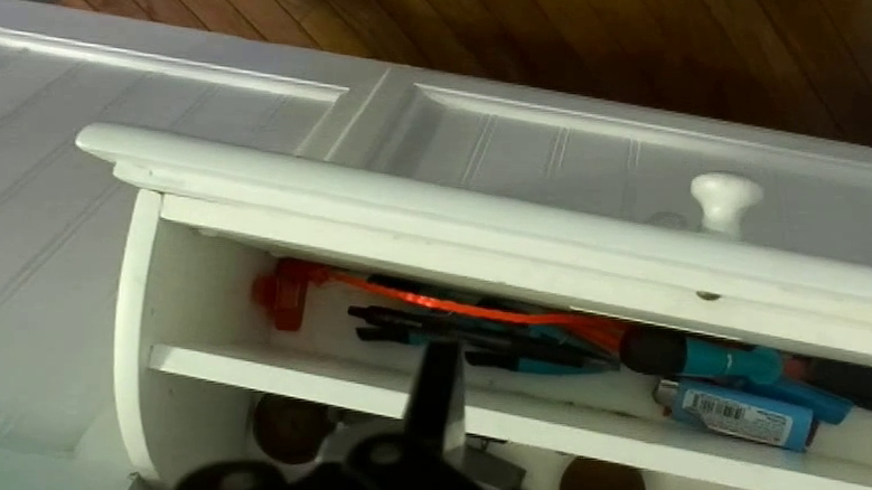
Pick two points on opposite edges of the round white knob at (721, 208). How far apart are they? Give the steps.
Actual size ≈ 2.5 cm
Endpoints: (715, 234), (731, 174)
Size in pixels = √((731 − 715)² + (234 − 174)²) = 62 px
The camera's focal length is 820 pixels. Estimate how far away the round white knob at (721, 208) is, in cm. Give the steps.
Depth = focal length × actual size ÷ size in pixels = 820 × 2.5 ÷ 62 = 33.1 cm
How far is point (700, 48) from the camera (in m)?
1.168
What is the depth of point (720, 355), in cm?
44.4
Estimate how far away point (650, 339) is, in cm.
44.3
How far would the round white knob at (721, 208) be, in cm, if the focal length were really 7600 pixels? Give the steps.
Depth = focal length × actual size ÷ size in pixels = 7600 × 2.5 ÷ 62 = 306.5 cm
